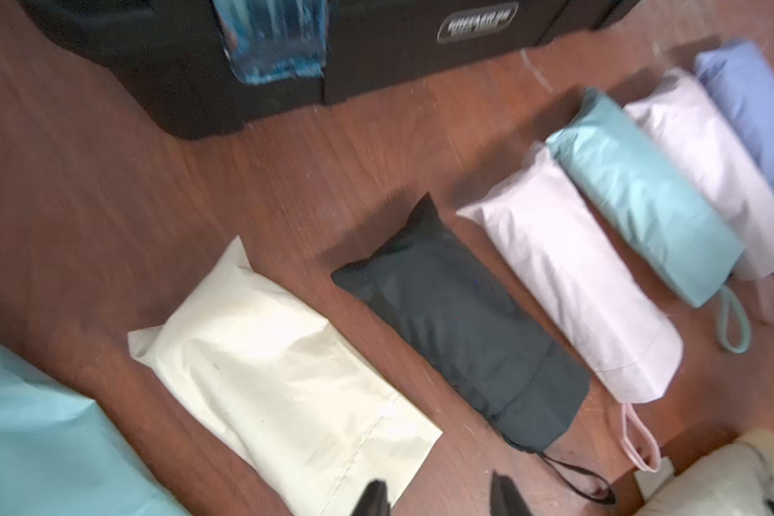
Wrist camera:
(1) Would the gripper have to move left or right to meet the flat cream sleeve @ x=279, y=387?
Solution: The side of the gripper that the flat cream sleeve @ x=279, y=387 is on is the left.
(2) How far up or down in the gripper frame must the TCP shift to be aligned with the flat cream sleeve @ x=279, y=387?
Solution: The up/down move of the end effector in its own frame that lines it up with the flat cream sleeve @ x=279, y=387 is 0.068m down.
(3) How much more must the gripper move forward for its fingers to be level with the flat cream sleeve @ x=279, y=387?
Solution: Counting only the direction the gripper points, the flat cream sleeve @ x=279, y=387 is ahead of the jaw tips by 0.108m.
